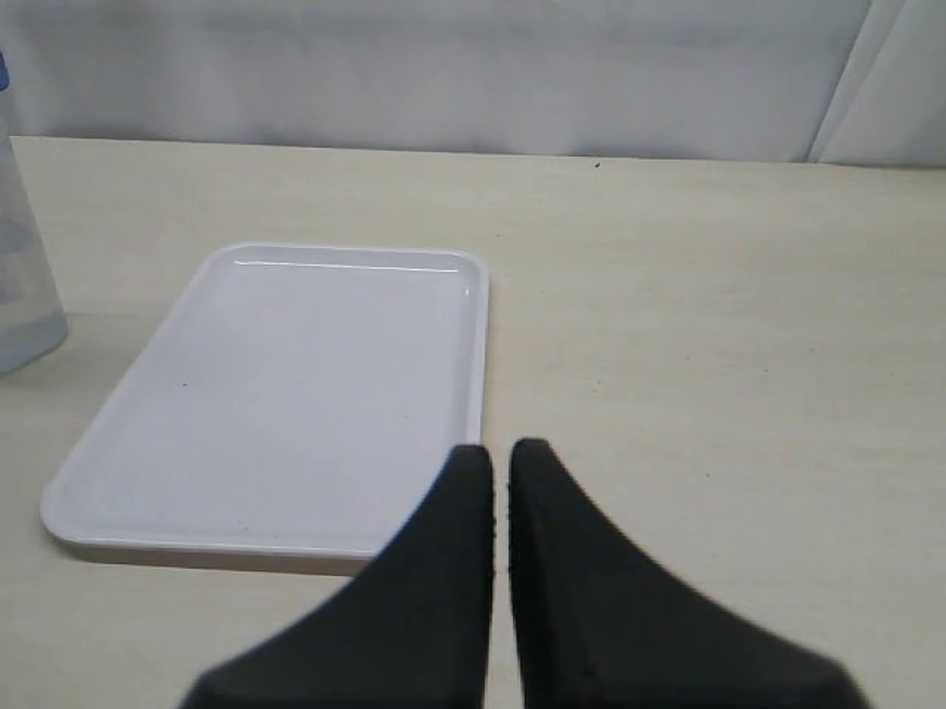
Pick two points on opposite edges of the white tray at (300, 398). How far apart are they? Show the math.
Real size ≈ 20.1 cm
Edges: (115, 392), (481, 409)
Size in pixels = sqrt((481 - 115)^2 + (409 - 392)^2) = 366 px
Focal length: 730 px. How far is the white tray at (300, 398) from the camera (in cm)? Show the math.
Distance from the camera = focal length * real size / size in pixels = 730 * 20.1 / 366 = 40.1 cm
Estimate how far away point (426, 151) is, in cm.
73.2
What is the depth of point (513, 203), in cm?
63.6
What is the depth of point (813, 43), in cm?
64.9
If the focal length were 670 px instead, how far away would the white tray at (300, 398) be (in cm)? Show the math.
Distance from the camera = focal length * real size / size in pixels = 670 * 20.1 / 366 = 36.8 cm
